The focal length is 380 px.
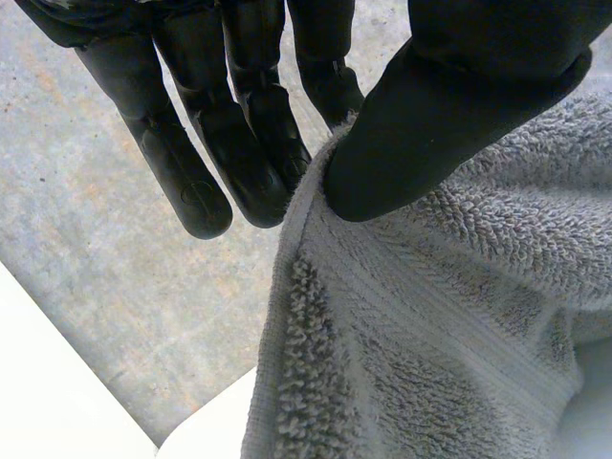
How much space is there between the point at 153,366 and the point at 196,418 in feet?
0.381

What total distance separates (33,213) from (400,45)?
71.6cm

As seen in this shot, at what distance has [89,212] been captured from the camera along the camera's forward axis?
0.616 meters

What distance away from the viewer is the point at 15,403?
443 mm

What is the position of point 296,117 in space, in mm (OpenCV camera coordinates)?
(-18, -212, 689)

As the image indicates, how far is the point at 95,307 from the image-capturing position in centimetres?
62.4

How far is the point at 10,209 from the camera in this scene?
591 millimetres

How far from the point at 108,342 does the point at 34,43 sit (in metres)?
0.496

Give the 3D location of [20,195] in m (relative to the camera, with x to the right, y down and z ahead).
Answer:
(-0.457, -0.059, 0.593)

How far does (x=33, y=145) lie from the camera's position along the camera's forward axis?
0.594 metres

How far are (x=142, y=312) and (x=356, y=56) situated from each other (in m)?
0.605

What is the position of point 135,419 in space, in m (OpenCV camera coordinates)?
(-0.297, 0.323, 0.644)

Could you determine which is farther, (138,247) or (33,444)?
(138,247)

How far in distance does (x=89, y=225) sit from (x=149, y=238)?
9.7 cm

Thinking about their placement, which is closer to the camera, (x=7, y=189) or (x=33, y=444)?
(x=33, y=444)

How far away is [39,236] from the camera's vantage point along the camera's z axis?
601 millimetres

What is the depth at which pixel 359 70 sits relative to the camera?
2.329ft

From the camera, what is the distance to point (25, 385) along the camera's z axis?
1.544 feet

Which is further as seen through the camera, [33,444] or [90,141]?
[90,141]

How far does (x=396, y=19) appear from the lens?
722 millimetres

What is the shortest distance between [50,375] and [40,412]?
6.9 centimetres
